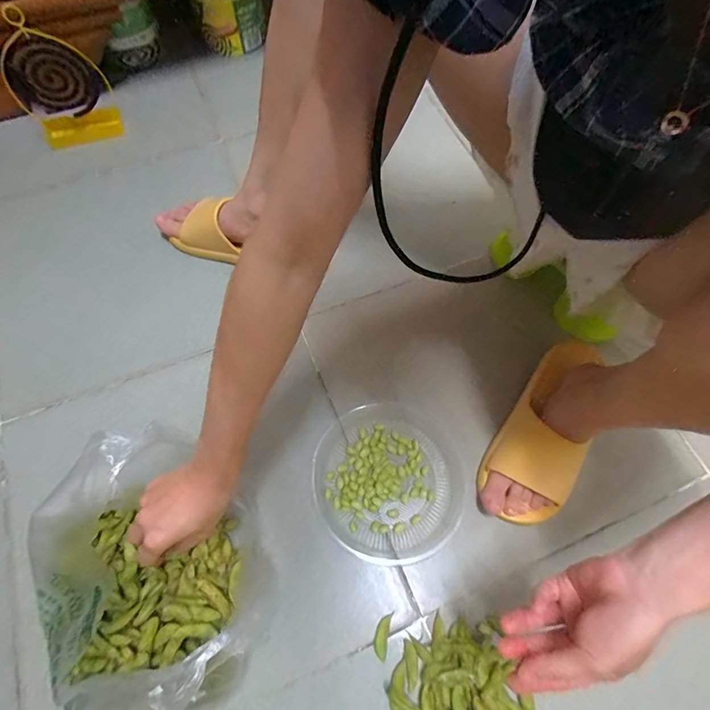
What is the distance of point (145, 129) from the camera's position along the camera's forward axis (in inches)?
29.26

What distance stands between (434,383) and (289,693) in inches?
14.98

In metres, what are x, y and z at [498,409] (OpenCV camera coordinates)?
(0.188, 0.072, 0.536)

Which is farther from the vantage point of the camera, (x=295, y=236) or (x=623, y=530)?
(x=623, y=530)

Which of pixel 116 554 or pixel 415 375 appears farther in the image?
pixel 415 375

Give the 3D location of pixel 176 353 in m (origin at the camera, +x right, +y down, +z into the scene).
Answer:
(-0.251, -0.002, 0.581)

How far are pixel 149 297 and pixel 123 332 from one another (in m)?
0.066

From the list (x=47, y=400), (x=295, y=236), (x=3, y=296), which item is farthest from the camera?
(x=3, y=296)

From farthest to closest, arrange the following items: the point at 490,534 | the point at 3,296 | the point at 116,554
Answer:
the point at 3,296 → the point at 490,534 → the point at 116,554

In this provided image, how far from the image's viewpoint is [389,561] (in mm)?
463

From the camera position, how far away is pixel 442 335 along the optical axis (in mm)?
587

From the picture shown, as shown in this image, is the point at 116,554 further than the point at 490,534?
No

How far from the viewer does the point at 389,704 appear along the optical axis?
1.339 feet

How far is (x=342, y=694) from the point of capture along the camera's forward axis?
0.414 m

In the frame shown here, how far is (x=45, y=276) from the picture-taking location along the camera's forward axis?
2.063 feet

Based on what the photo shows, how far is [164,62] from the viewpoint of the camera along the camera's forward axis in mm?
820

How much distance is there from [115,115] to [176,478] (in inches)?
27.99

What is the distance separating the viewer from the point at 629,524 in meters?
0.486

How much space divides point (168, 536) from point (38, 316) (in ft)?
1.423

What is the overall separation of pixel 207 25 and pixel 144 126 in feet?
0.833

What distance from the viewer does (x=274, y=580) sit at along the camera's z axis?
1.506 feet

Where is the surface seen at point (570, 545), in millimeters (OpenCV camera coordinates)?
(254, 225, 477)

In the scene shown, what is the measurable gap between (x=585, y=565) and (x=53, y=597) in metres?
0.470
